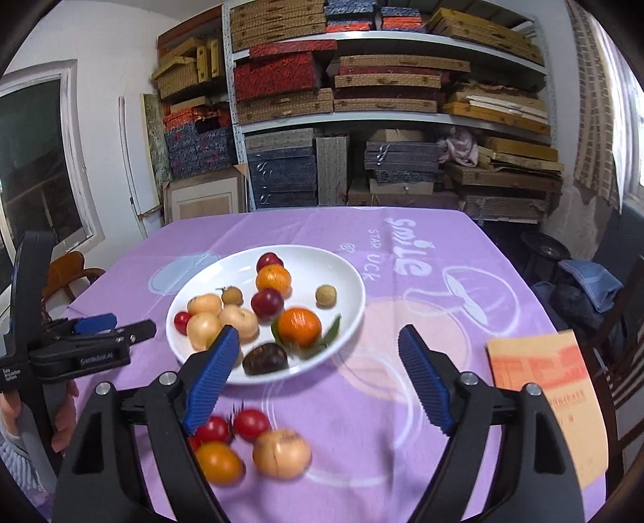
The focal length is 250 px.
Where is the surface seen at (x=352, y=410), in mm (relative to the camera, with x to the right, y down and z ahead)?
(32, 133, 198)

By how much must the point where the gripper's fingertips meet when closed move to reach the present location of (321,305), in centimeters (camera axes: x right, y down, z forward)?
(0.4, 1.6, 18.9)

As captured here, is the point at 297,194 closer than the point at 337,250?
No

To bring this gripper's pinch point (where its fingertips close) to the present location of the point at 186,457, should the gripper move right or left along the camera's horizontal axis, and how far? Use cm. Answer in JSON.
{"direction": "left", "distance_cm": 3.4}

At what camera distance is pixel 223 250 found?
51.4 centimetres

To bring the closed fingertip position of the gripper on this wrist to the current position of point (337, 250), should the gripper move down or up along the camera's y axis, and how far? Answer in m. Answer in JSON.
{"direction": "up", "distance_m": 0.064}

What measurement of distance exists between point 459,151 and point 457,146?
3.2cm

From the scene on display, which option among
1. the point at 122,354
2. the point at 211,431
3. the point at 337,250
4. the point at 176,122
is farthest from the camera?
the point at 176,122

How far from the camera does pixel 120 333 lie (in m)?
0.150

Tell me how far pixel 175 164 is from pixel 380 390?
1.833 metres

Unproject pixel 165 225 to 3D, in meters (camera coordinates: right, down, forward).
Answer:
(-1.029, -0.275, 1.431)

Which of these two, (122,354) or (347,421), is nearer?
(122,354)

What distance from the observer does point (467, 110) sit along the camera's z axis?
88.0 centimetres

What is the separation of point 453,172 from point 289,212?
0.980 meters

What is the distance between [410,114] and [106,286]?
4.595 feet

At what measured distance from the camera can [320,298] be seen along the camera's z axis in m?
0.312

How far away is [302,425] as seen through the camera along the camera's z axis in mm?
189

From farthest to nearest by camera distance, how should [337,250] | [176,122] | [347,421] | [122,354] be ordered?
[176,122], [337,250], [347,421], [122,354]

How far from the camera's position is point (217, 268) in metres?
0.378

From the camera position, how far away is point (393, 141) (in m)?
1.149

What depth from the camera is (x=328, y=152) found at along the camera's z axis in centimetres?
124.7

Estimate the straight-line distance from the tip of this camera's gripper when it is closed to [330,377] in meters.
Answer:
0.130

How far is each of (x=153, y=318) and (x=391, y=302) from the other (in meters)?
0.365

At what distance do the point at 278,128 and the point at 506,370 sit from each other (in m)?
1.435

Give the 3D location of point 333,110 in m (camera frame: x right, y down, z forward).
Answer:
(0.082, -0.794, 1.081)

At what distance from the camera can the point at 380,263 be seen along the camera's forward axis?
0.406 meters

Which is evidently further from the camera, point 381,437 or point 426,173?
point 426,173
